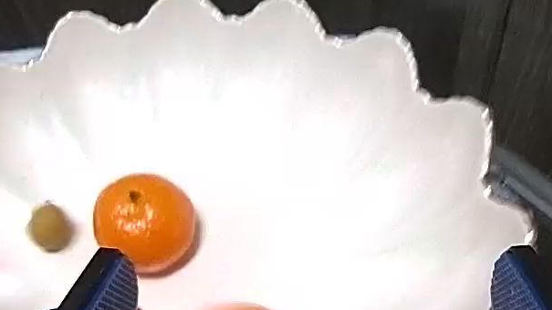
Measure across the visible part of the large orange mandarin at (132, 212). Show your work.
True span ≈ 4.6 cm
Endpoints: (102, 191), (188, 250)
Apparent span = √((188 − 102)² + (250 − 191)²) = 104 px
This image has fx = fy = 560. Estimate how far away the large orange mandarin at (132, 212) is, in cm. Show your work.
Distance from the camera = focal length × true span / apparent span = 560 × 4.6 / 104 = 24.8 cm
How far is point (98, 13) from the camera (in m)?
0.572
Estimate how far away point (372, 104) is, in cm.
27.5
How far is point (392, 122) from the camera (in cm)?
26.7
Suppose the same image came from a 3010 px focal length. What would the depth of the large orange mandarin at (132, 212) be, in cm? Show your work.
Distance from the camera = focal length × true span / apparent span = 3010 × 4.6 / 104 = 133.1 cm
